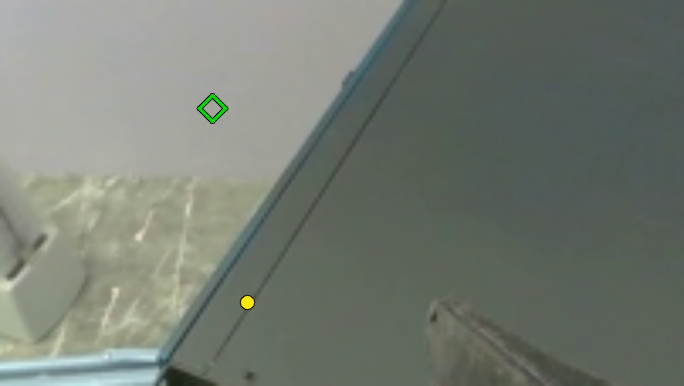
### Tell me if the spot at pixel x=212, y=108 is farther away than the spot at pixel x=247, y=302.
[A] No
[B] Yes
B

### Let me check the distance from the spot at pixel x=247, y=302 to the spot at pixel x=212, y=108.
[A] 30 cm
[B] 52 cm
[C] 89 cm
B

